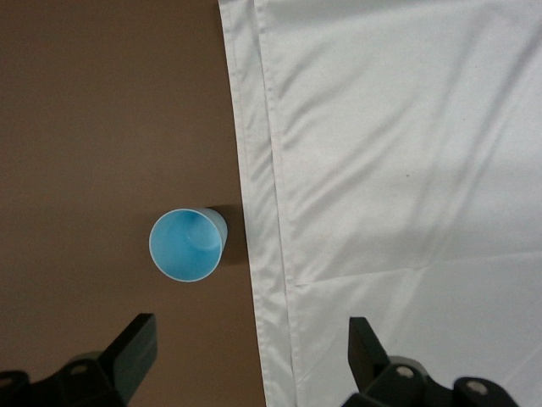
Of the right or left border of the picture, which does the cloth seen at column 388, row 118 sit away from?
left
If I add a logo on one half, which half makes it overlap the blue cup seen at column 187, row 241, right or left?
left
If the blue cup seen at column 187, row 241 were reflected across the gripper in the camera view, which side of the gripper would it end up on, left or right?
right
